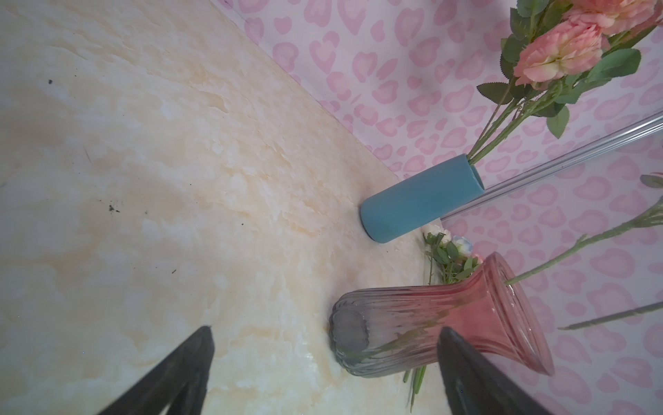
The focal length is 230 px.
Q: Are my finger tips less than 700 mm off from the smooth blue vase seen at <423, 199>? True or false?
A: True
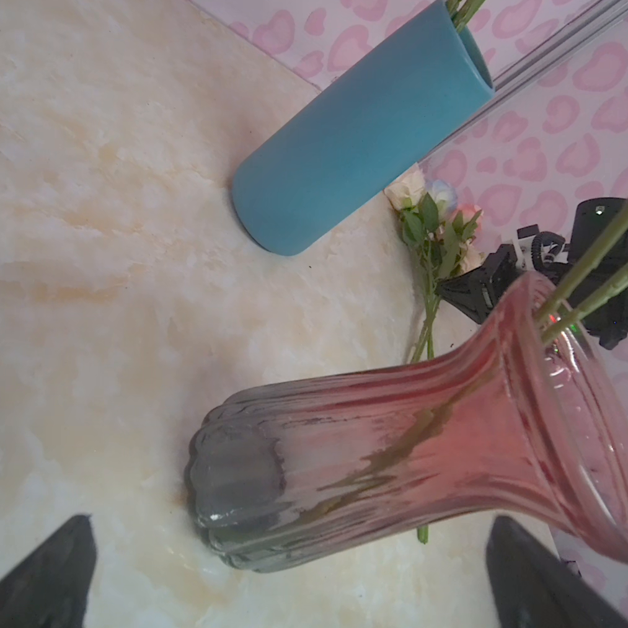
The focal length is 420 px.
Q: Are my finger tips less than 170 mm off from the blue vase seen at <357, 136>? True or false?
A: False
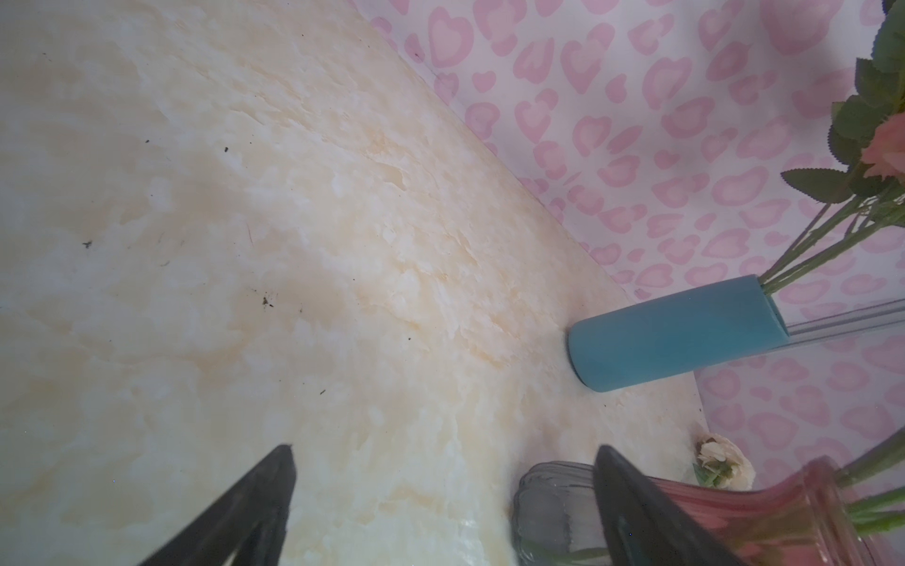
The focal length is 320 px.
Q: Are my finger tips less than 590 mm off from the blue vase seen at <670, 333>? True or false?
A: True
